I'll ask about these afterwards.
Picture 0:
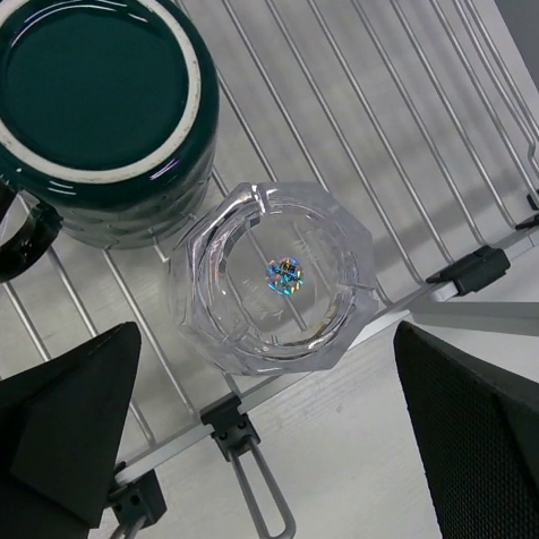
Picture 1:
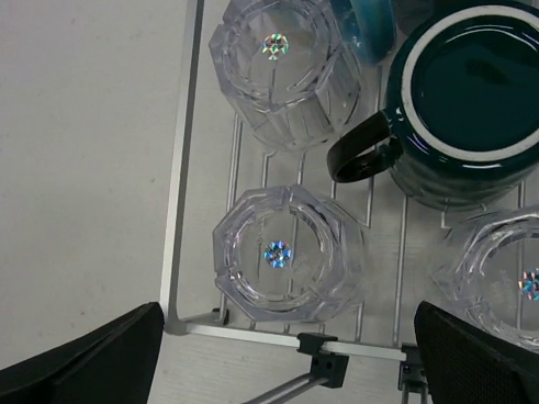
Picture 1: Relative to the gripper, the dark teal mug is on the right.
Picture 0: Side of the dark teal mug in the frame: left.
